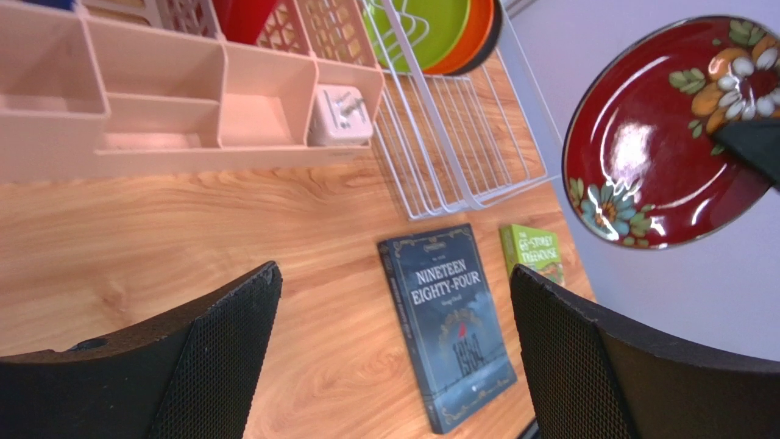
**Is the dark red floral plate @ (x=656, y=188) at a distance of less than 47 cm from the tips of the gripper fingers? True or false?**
true

